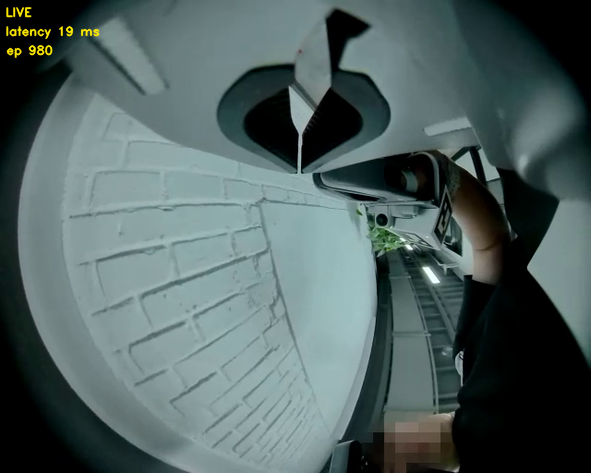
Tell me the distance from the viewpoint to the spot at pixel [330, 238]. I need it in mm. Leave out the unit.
734
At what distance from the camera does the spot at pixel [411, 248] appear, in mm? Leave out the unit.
4659
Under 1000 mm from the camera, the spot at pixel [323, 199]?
yep
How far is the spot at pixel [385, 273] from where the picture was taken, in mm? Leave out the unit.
3752
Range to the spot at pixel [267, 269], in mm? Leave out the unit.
352
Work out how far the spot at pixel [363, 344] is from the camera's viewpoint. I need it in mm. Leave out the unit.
1223
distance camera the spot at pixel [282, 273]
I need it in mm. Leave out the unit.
392
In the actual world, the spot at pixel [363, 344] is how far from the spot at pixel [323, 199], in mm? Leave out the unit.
1561
